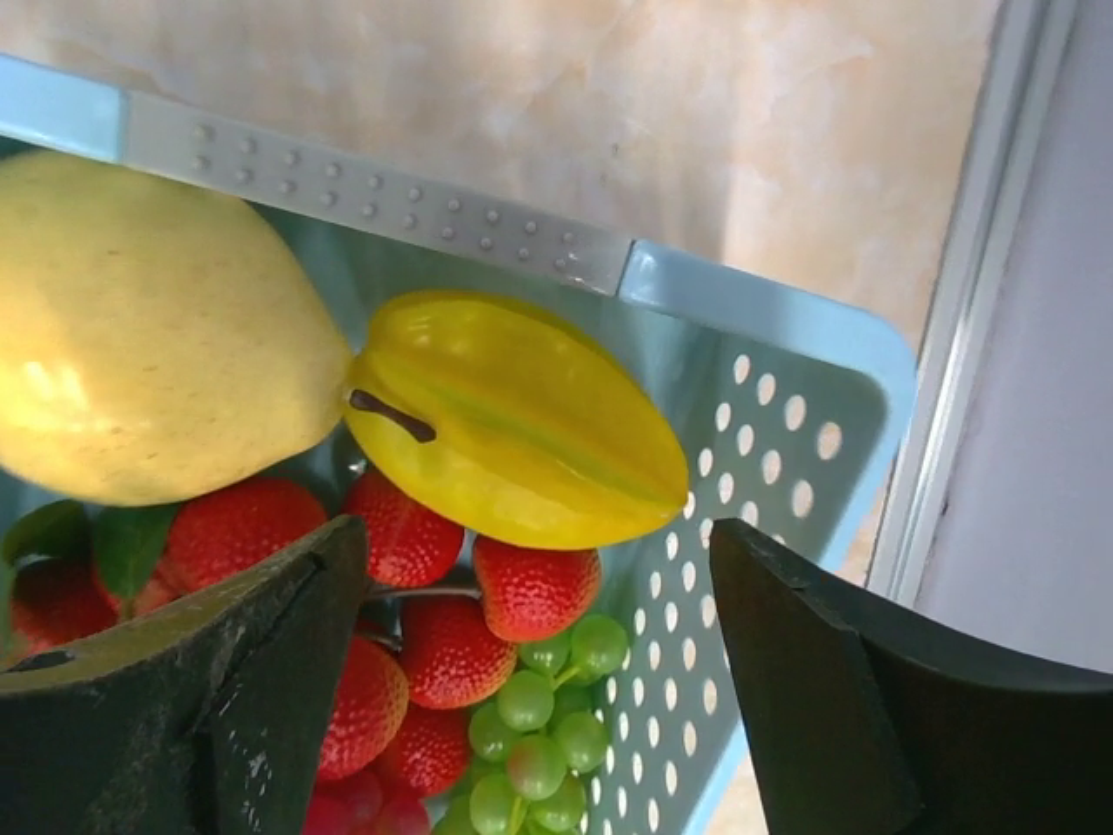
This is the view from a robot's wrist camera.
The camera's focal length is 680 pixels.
How wide is the yellow fruit at pixel <499, 418> from the gripper's point of view? About 56 mm.
The yellow fruit at pixel <499, 418> — how long is it? About 89 mm.
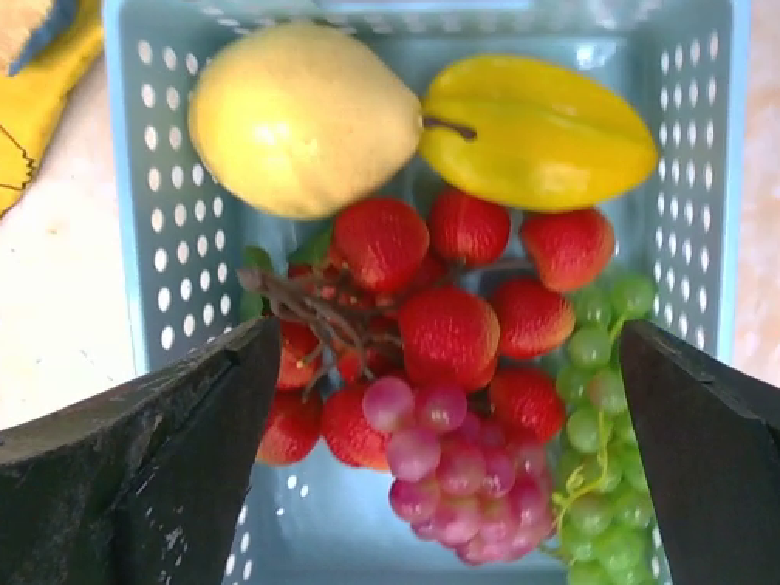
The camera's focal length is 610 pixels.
How wide is the ridged yellow fruit at pixel <530, 135> from the gripper's point of view? About 57 mm.
The ridged yellow fruit at pixel <530, 135> — how long is it? About 95 mm.
